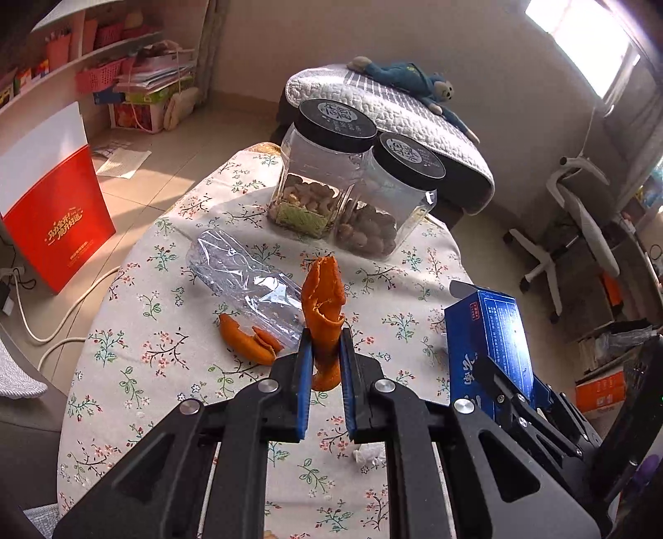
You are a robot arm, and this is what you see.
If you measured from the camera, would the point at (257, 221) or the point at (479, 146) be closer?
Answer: The point at (257, 221) is closest.
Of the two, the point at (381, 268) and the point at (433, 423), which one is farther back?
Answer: The point at (381, 268), by depth.
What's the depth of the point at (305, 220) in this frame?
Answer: It's about 33.3 cm away.
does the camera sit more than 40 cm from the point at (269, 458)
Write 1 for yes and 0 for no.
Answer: 0
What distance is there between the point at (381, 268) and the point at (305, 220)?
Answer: ~12.1 cm
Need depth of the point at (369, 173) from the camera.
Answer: I'd say 27.4 cm.
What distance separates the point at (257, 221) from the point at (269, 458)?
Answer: About 29.2 cm apart.
